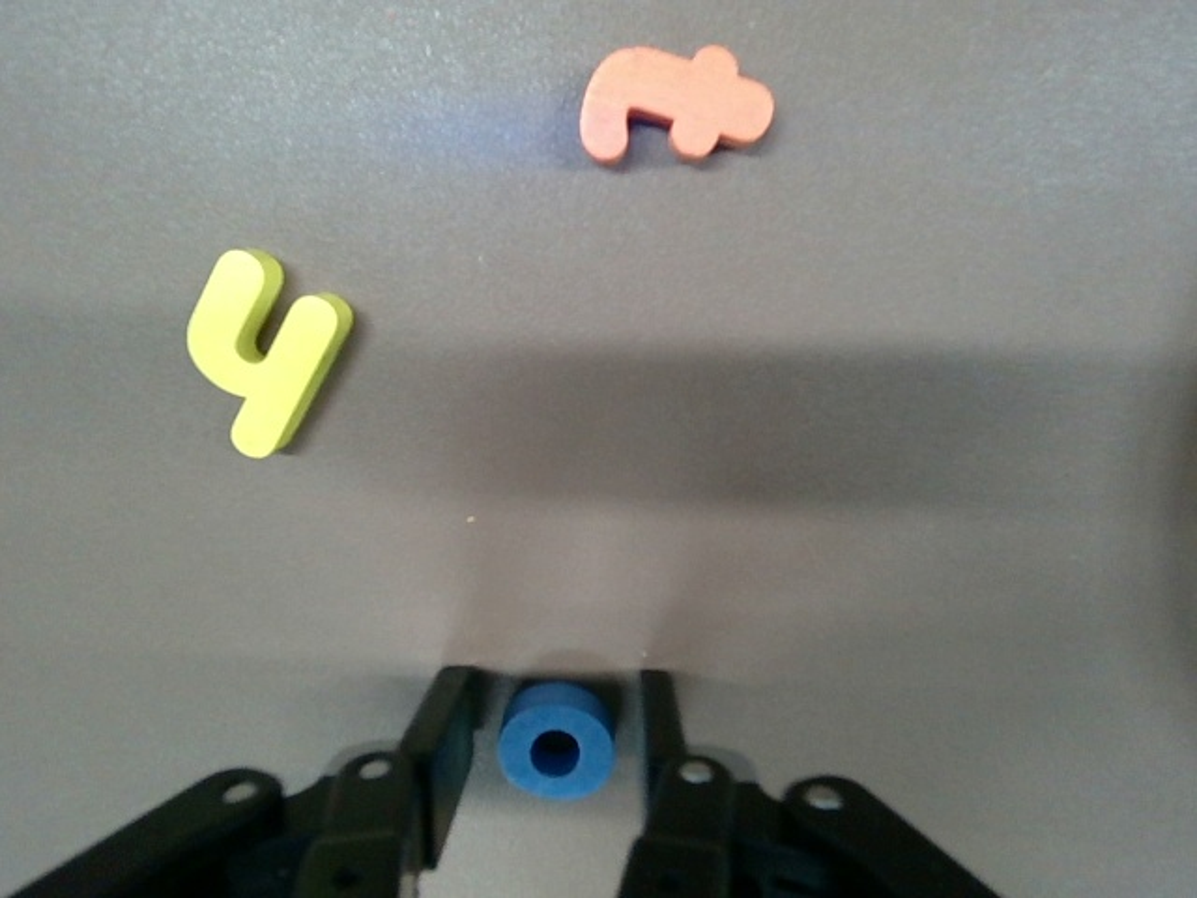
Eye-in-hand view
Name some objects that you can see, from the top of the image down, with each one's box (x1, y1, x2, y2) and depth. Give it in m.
1. orange animal figure: [580, 45, 774, 165], 0.117 m
2. yellow number four: [187, 249, 353, 458], 0.131 m

